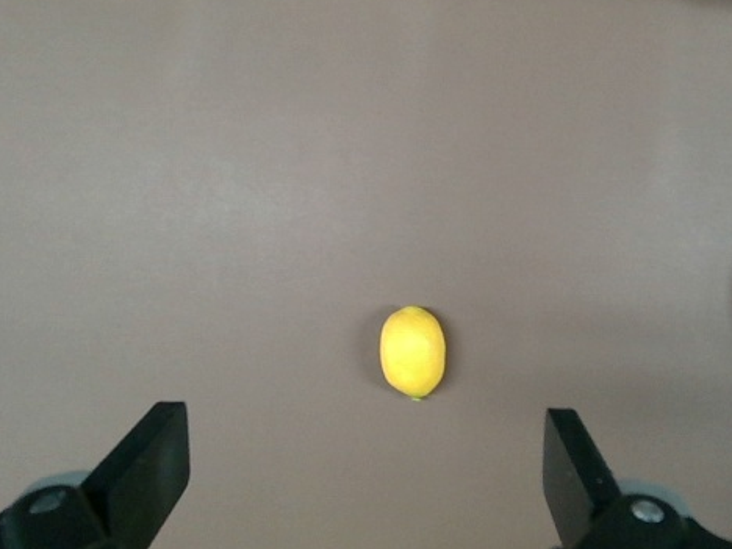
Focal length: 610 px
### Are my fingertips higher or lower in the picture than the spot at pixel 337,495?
higher

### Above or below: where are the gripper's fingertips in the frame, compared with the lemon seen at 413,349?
below

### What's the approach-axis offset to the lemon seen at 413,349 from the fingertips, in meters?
0.389

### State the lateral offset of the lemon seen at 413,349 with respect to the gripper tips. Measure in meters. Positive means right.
0.017

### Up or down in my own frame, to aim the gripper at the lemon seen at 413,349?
down

